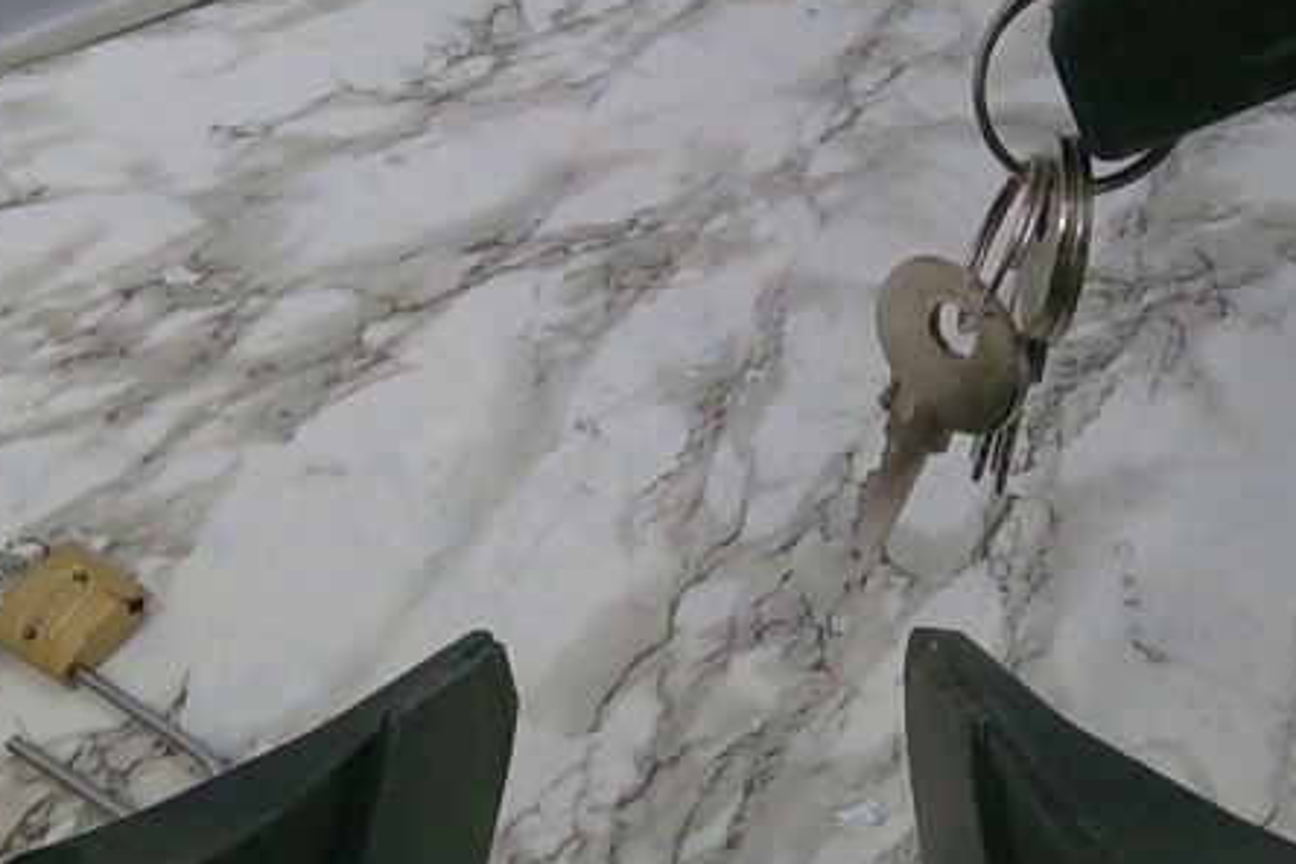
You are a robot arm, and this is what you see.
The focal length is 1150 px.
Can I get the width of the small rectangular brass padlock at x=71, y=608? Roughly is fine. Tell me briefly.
I'd say 30 millimetres.
